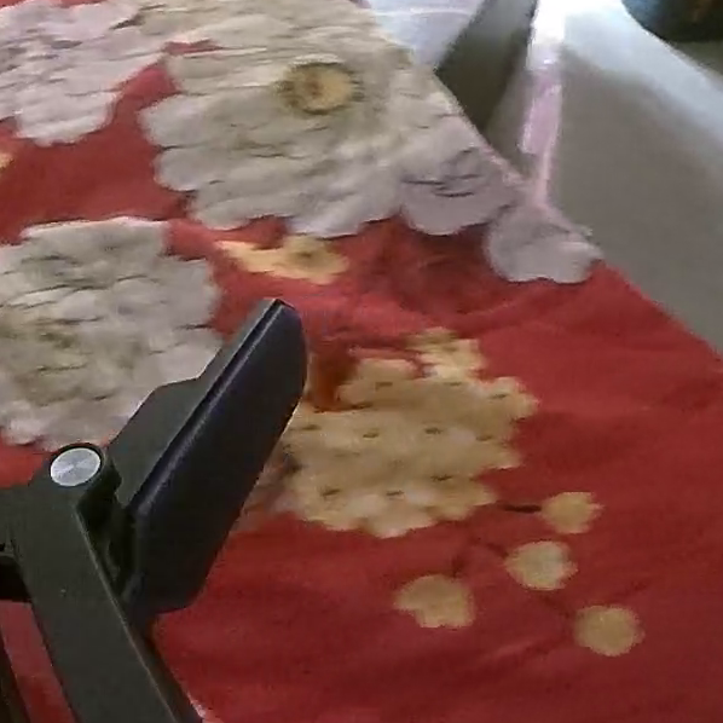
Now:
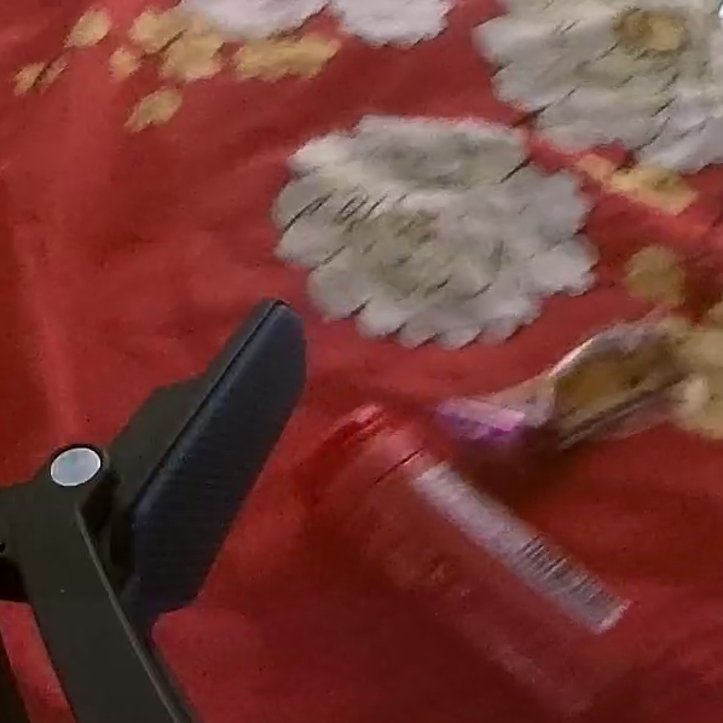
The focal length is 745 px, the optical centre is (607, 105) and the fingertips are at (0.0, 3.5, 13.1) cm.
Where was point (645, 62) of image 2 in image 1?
[310, 122]
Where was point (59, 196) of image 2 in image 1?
out of view
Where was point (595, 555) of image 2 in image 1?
[196, 662]
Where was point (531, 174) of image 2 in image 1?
[170, 264]
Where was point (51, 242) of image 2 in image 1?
out of view
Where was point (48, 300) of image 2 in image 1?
out of view
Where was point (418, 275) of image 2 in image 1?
[56, 382]
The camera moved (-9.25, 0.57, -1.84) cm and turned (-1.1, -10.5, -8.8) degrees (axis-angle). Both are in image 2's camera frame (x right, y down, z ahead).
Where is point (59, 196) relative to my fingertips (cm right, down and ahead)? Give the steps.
Match in image 1: out of view, so can't triangulate
Depth by eye: about 19.4 cm
Right of the camera: about -18.0 cm
Down from the camera: about 3.0 cm
From the fingertips = (right, down, depth) - fingertips = (-18.0, 3.0, 19.4) - (0.0, 3.5, 13.1) = (-18.0, -0.5, 6.3) cm
Is that point where the fingertips would close? no
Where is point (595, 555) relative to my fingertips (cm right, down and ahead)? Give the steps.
Match in image 1: (196, 662)
Lens distortion: too large to triangulate
Depth by eye: about 16.9 cm
Right of the camera: about -0.3 cm
Down from the camera: about 11.8 cm
From the fingertips = (right, down, depth) - fingertips = (-0.3, 11.8, 16.9) - (0.0, 3.5, 13.1) = (-0.3, 8.3, 3.8) cm
Is that point where the fingertips would close? no
